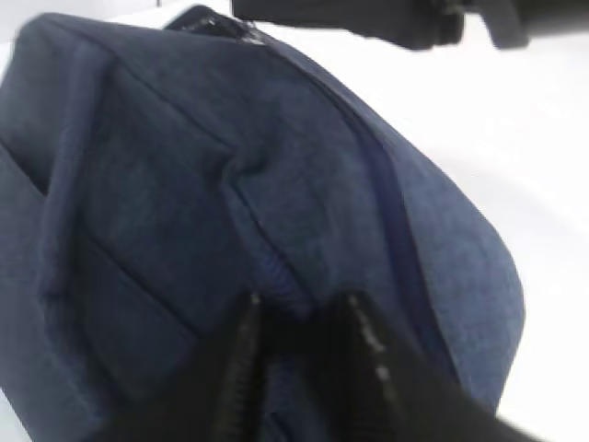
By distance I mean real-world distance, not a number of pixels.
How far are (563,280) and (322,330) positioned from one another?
33.8 centimetres

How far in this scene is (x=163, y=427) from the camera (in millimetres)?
63

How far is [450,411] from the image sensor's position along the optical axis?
67 millimetres

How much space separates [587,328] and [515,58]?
31.0 cm

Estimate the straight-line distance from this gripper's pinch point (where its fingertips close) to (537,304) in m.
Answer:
0.301

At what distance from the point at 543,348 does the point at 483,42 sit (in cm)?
34.8

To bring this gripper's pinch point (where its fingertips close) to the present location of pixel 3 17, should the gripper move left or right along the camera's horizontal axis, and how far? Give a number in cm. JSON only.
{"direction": "left", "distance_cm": 27.3}

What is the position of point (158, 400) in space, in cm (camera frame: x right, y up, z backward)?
(-2.1, -3.1, -7.2)

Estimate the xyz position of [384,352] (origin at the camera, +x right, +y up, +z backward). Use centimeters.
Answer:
(1.7, -2.7, -8.4)

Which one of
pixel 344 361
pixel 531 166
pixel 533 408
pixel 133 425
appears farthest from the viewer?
pixel 531 166

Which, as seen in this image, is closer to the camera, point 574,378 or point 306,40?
point 574,378

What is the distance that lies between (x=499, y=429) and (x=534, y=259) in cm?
35.5

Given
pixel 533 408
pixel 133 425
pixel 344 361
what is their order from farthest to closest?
pixel 533 408, pixel 344 361, pixel 133 425

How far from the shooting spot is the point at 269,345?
101 millimetres

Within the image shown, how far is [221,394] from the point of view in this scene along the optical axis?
0.073 meters

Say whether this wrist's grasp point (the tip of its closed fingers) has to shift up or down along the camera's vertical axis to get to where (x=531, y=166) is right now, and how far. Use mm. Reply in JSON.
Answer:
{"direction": "up", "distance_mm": 69}

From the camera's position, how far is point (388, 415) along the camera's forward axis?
0.219 ft

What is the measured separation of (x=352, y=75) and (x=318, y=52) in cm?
4.5

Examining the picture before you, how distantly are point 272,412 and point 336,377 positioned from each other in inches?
0.65

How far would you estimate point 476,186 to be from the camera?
0.406 m

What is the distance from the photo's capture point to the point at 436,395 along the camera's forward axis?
7.1 cm

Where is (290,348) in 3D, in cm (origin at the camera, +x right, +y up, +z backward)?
(-0.1, -3.3, -10.4)

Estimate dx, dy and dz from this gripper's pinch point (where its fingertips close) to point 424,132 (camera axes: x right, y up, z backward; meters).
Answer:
(0.122, 0.102, -0.312)

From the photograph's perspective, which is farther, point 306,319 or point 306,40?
point 306,40

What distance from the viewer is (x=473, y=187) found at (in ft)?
1.330

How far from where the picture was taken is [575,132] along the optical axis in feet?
1.527
